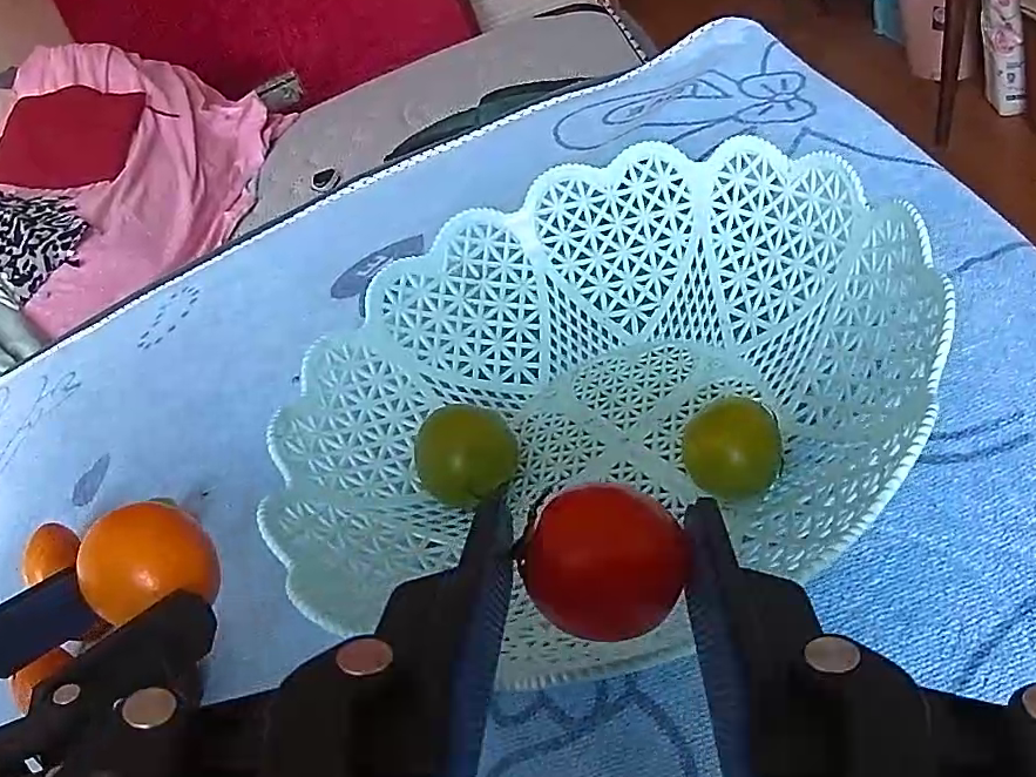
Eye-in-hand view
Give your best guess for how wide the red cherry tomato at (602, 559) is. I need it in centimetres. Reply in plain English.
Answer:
I'd put it at 2.6 cm.
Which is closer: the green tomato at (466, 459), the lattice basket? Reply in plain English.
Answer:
It's the green tomato.
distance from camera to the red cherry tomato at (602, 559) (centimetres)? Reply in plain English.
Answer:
I'd say 10.9 cm.
